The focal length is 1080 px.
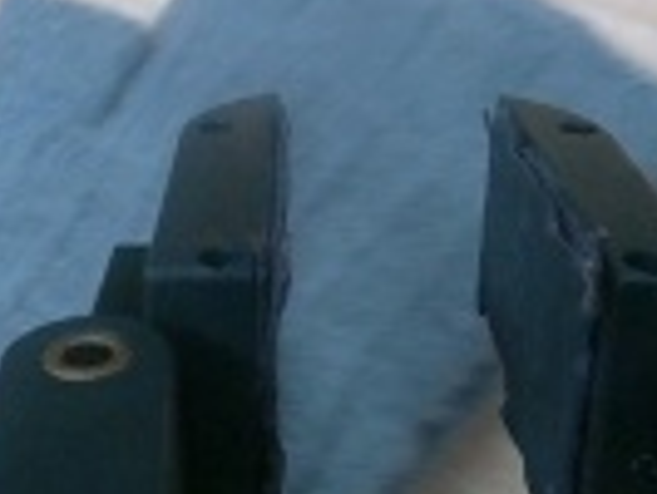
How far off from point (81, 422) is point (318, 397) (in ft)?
0.33

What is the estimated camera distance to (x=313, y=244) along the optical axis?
0.17 meters

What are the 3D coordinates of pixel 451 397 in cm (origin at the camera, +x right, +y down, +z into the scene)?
(1.8, 2.2, 16.2)

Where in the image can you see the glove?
[397,46]

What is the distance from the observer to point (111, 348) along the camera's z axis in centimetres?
7.0

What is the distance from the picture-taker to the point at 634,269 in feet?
0.25

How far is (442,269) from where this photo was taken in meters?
0.16

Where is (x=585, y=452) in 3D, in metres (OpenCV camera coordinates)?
(0.018, 0.014, 0.078)

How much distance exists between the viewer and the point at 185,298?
0.07 m

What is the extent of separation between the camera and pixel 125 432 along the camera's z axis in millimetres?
63

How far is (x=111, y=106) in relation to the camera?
18.1 cm

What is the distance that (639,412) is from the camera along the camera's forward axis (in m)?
0.08

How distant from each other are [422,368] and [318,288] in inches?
0.77
